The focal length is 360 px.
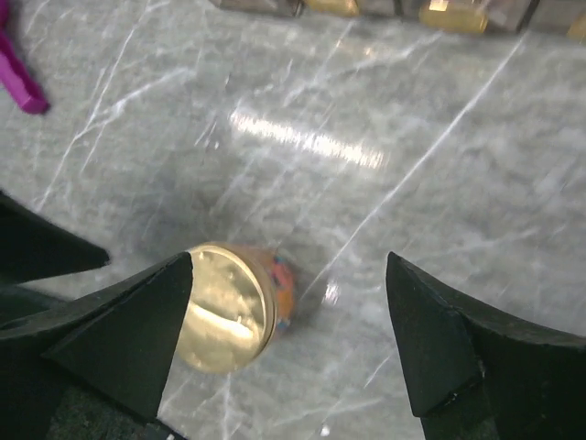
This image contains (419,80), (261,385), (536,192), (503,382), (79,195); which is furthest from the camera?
(79,195)

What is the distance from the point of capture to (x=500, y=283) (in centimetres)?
23.2

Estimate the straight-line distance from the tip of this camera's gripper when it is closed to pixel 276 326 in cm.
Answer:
10.3

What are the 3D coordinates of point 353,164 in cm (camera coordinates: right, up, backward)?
(4.0, 4.0, -26.7)

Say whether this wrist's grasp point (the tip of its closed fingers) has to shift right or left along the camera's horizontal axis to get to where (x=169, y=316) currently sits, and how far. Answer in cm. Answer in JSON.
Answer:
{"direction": "left", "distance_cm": 4.0}

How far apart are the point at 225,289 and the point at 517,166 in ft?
0.663

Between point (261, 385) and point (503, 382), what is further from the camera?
point (261, 385)

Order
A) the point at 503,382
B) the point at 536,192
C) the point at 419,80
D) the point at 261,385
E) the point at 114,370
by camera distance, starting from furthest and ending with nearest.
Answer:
the point at 261,385
the point at 419,80
the point at 536,192
the point at 114,370
the point at 503,382

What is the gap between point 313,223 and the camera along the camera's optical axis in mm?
278

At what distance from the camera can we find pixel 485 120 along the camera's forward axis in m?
0.236

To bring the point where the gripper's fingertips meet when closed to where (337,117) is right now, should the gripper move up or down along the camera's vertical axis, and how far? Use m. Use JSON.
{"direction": "up", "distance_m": 0.094}

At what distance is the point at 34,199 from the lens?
1.286 ft

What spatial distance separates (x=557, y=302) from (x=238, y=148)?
0.252 metres

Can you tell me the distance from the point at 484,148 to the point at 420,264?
0.088 meters

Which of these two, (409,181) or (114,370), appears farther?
(409,181)

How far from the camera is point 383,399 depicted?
25.8 centimetres

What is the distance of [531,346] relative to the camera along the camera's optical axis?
0.056 m

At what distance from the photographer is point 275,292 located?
8.98 inches

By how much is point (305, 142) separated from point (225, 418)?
24.0 cm

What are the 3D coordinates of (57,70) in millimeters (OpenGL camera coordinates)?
(-259, 158, -381)

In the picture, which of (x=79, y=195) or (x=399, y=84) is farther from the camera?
(x=79, y=195)

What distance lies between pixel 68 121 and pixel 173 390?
29.2 cm

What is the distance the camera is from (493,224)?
0.234 m

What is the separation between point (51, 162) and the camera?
1.256 feet

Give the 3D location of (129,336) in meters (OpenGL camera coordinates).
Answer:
(-0.046, -0.032, -0.097)

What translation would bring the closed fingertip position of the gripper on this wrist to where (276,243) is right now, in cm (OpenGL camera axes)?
(-1.3, -0.2, -13.9)

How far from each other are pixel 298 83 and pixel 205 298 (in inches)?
6.91
